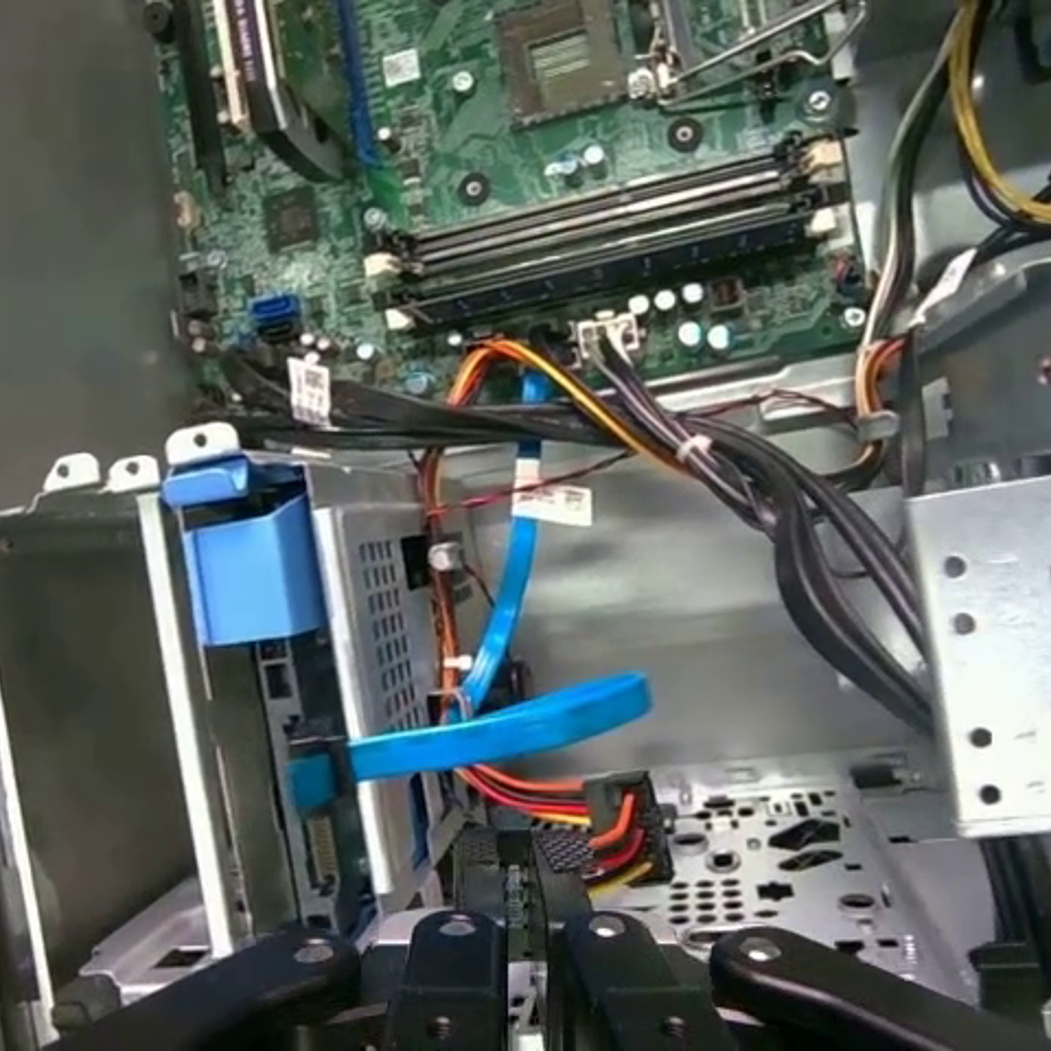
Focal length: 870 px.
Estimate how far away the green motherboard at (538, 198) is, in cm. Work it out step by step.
True size: about 24.3 cm
Endpoints: (176, 198), (846, 198)
Apparent size = 846 - 176 = 670 px
Depth = focal length * true size / apparent size = 870 * 24.3 / 670 = 31.6 cm
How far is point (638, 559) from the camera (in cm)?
32.4
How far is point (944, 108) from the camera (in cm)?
27.6
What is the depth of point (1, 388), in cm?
21.8
